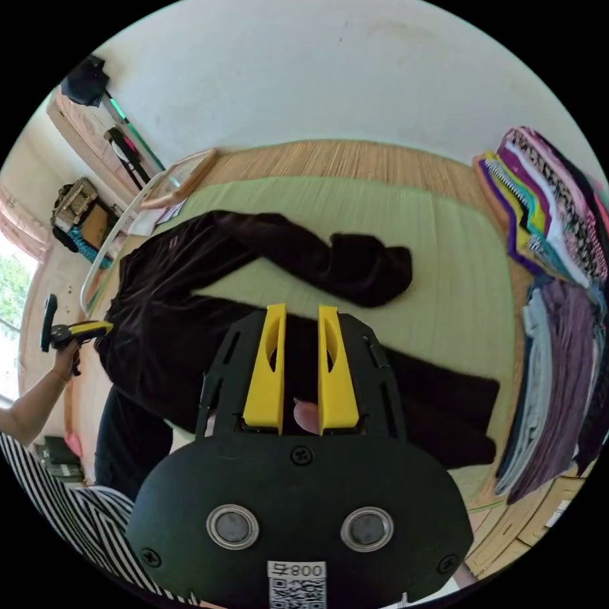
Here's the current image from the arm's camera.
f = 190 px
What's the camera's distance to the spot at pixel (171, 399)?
About 31.8 centimeters.
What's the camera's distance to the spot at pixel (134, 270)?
About 52.8 centimeters.
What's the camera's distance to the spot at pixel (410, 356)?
About 29.1 centimeters.
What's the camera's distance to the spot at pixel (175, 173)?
About 72.7 centimeters.
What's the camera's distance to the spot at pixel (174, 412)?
About 30.6 centimeters.
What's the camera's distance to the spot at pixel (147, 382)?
About 34.0 centimeters.
